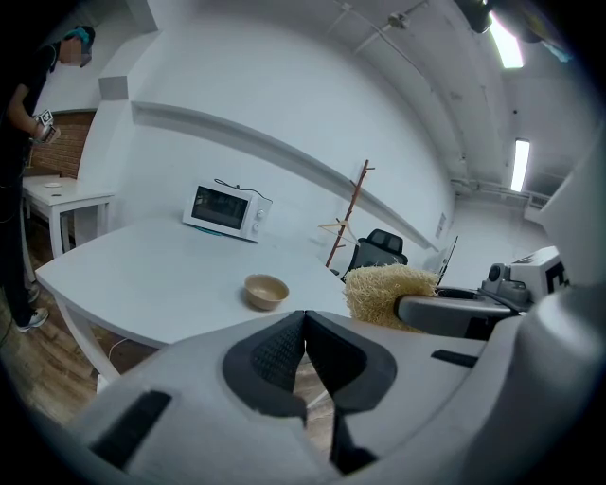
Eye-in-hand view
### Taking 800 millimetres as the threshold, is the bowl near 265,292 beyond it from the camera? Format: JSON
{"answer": false}

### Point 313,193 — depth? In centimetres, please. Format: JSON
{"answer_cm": 134.0}

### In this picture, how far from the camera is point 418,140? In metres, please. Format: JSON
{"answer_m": 1.528}

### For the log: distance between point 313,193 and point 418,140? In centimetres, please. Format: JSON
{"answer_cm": 195.2}

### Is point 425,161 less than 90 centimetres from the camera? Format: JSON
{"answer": false}

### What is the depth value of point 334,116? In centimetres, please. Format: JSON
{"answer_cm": 103.8}

